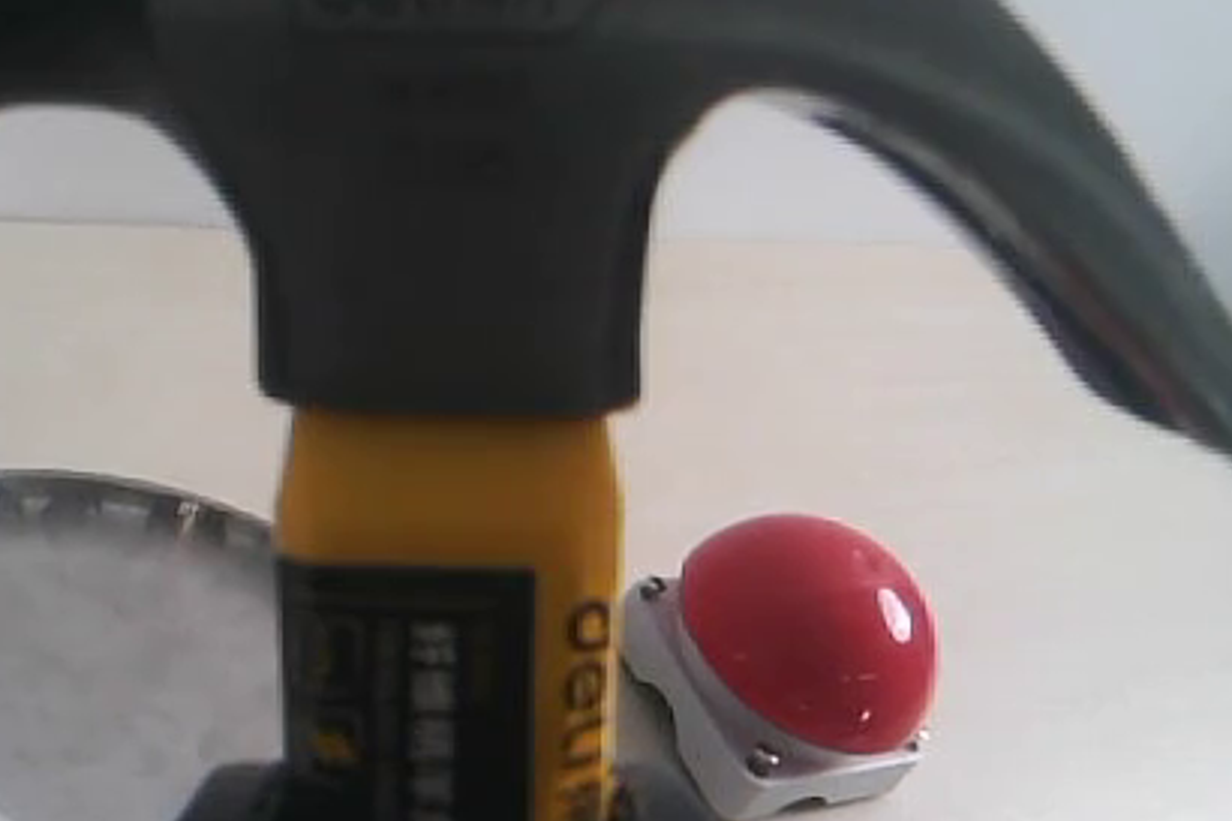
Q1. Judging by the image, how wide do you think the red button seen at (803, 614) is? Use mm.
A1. 89 mm

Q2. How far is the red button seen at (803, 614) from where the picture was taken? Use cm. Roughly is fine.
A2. 47 cm

